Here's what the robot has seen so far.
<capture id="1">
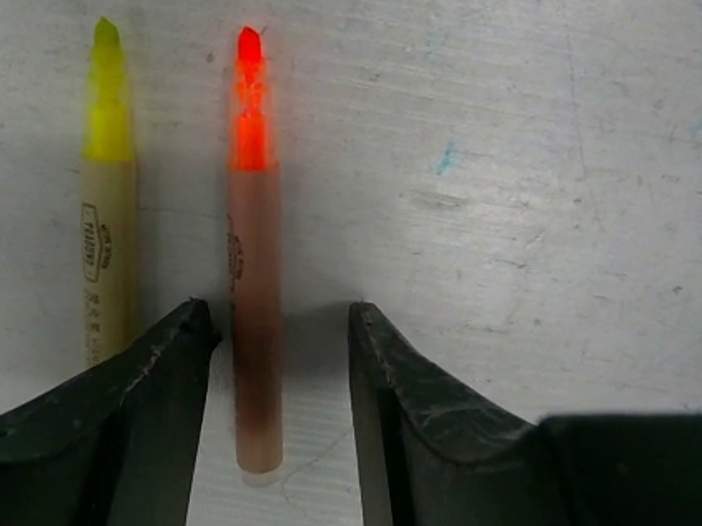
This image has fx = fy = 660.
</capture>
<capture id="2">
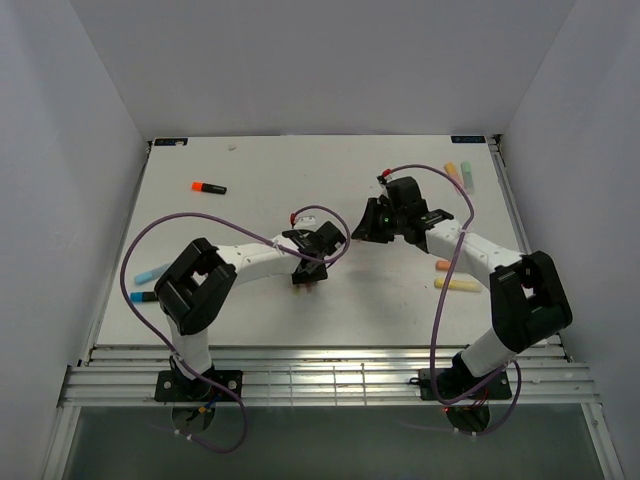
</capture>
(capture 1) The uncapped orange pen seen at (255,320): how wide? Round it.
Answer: Approximately 1cm.
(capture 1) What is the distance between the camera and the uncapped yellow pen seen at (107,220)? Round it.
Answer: Approximately 14cm.
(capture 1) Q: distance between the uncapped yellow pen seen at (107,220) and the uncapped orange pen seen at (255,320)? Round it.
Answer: Approximately 4cm.
